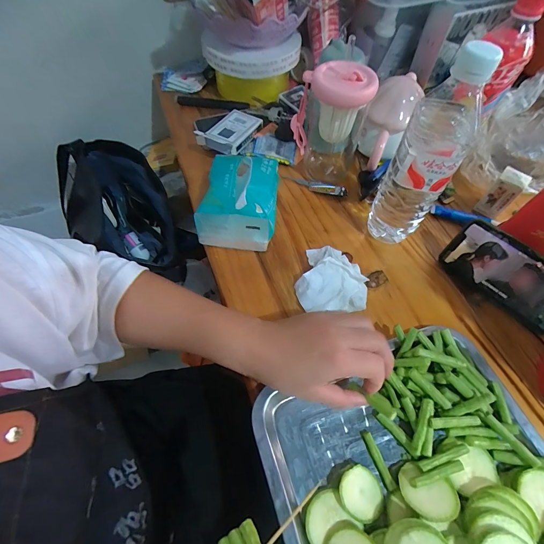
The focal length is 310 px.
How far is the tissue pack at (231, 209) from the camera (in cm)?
41.6
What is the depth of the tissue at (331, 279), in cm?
38.5
